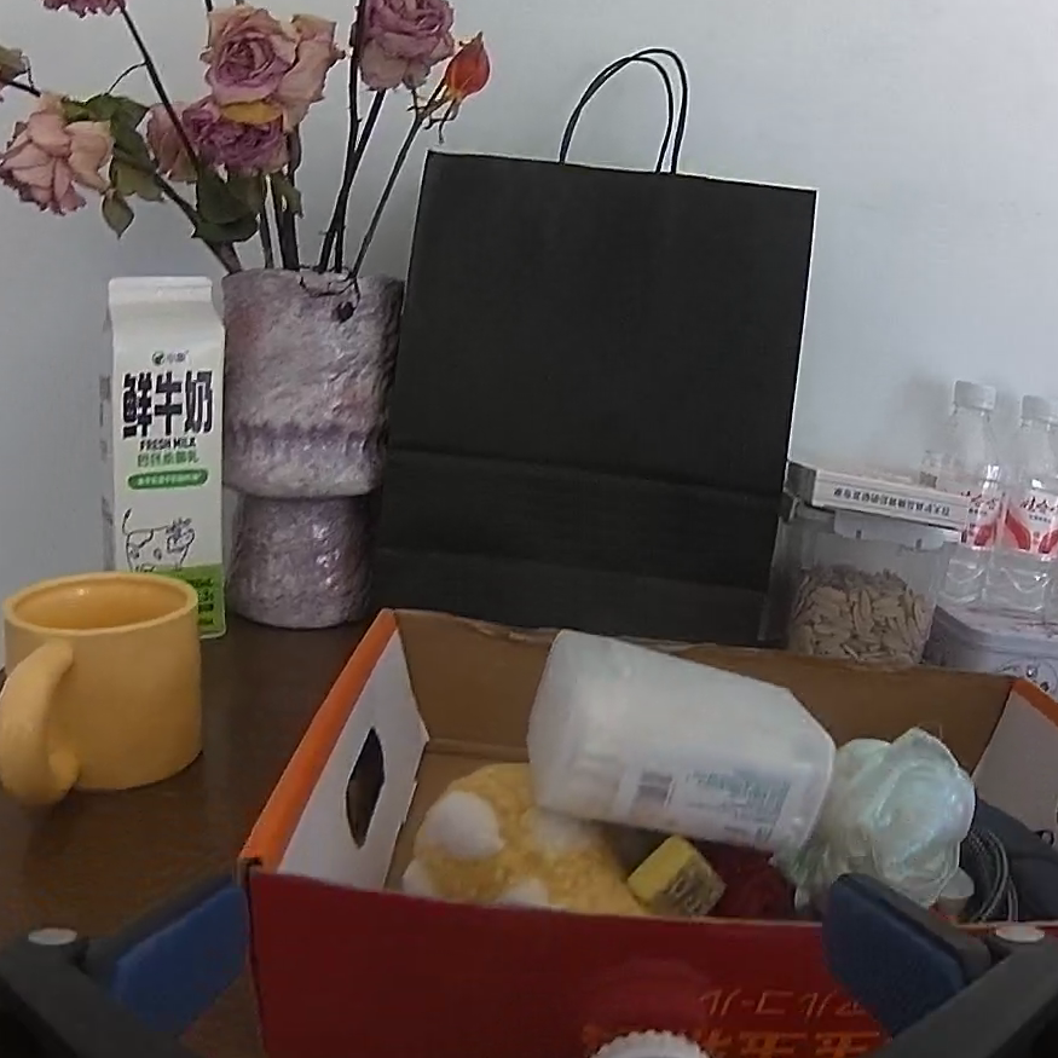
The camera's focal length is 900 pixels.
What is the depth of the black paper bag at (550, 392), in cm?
56.7
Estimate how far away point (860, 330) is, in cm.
62.0
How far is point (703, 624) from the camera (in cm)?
58.1
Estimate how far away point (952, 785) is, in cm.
27.1
